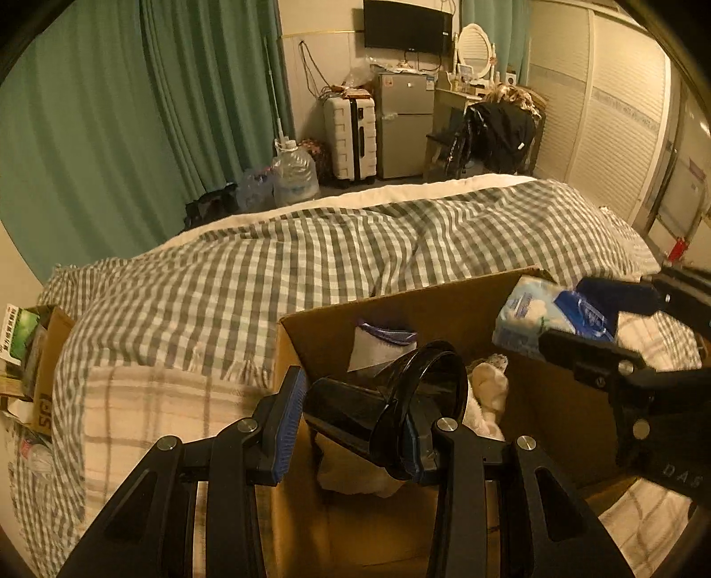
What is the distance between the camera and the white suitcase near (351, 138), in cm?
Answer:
about 149.5 cm
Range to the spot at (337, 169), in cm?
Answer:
about 167.3 cm
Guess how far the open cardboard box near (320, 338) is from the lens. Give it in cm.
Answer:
about 19.8 cm
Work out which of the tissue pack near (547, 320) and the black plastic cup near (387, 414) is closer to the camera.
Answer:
the black plastic cup
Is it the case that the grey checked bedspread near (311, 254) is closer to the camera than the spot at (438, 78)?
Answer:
yes
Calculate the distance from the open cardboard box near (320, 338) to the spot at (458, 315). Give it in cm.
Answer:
about 10.7 cm
